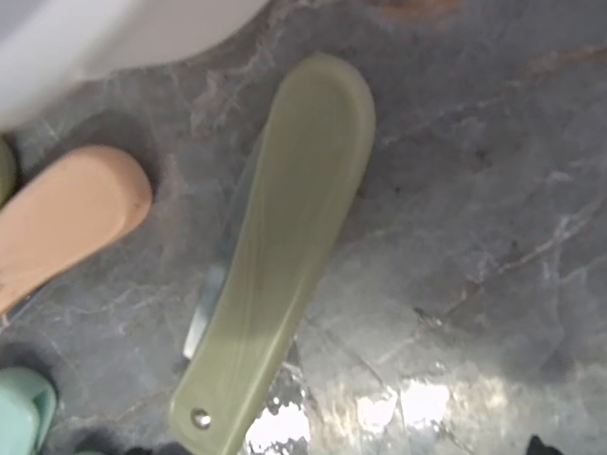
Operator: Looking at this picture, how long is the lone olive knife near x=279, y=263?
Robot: It's 10 centimetres long.
